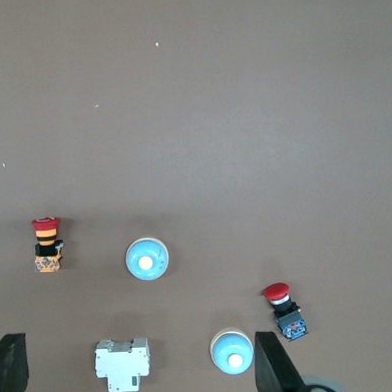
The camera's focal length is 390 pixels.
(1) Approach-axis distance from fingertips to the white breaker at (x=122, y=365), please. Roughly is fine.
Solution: around 38 centimetres
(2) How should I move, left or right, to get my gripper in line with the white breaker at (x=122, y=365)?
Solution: left
